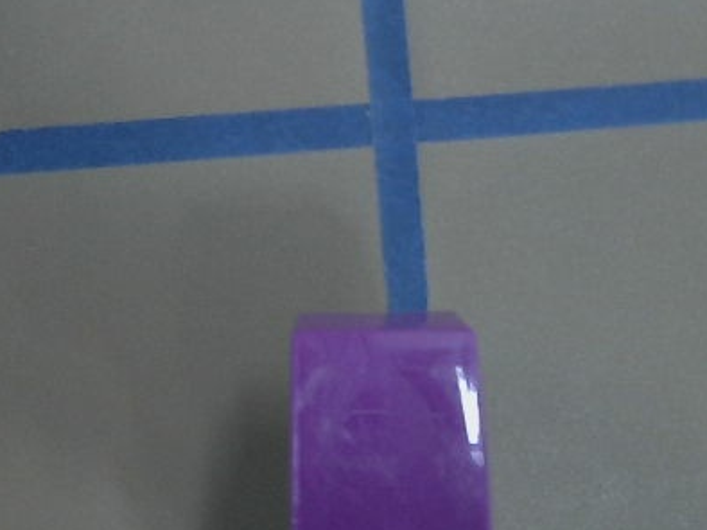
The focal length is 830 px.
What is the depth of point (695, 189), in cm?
19.6
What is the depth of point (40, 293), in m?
0.188
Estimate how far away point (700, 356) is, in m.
0.196
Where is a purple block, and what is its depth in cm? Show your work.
Location: (388, 491)
Edges: (293, 469), (485, 469)
Apparent size = 485 - 293 = 192 px
Real size: about 3.0 cm
Distance from the camera = focal length * real size / apparent size = 830 * 3.0 / 192 = 13.0 cm
